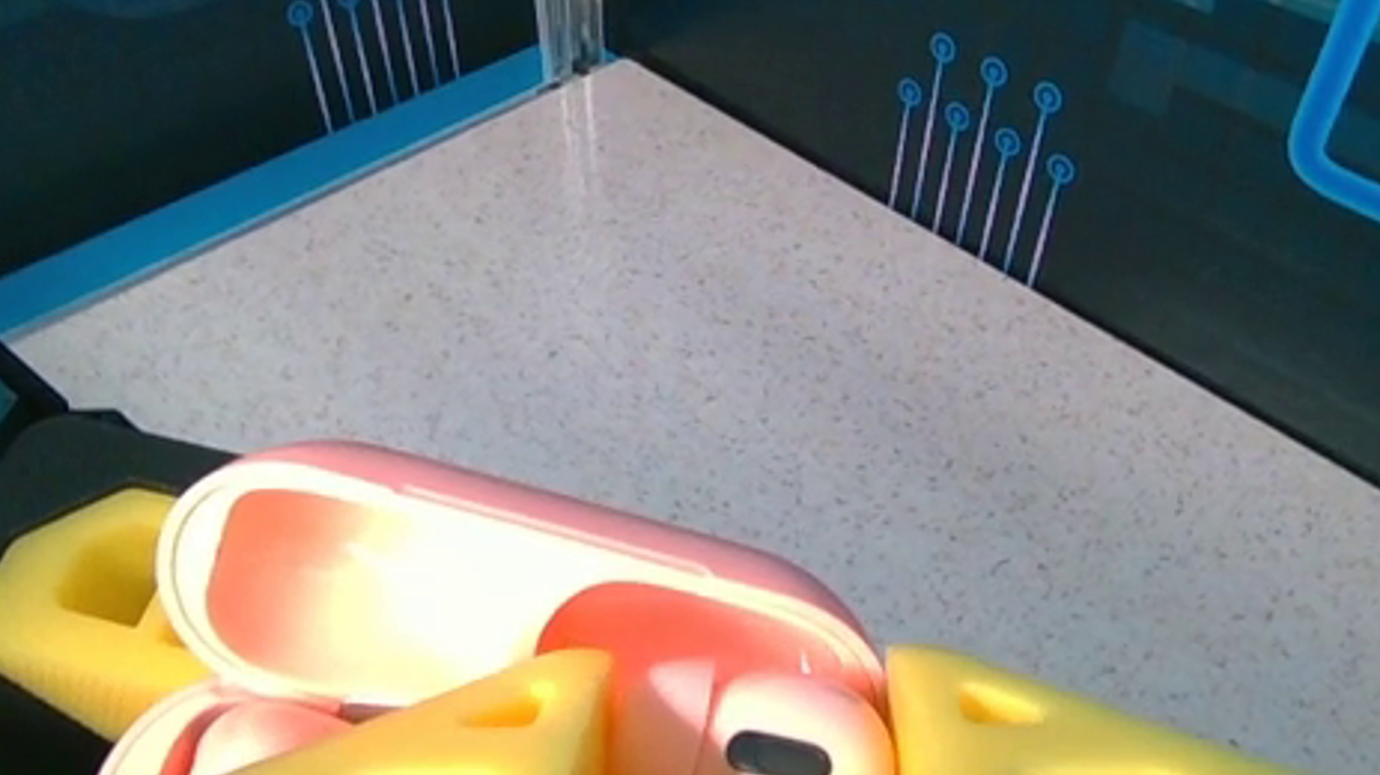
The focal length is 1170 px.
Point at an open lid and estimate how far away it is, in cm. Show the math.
Position in the image: (457, 576)
Edge pixels: (159, 576), (809, 576)
Apparent size = 809 - 159 = 650 px
True size: about 5.3 cm
Depth = focal length * true size / apparent size = 1170 * 5.3 / 650 = 9.5 cm
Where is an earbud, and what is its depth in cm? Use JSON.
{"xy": [767, 770], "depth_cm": 8.2}
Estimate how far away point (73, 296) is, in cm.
71.0
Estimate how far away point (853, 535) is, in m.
0.576
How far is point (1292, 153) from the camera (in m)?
0.564
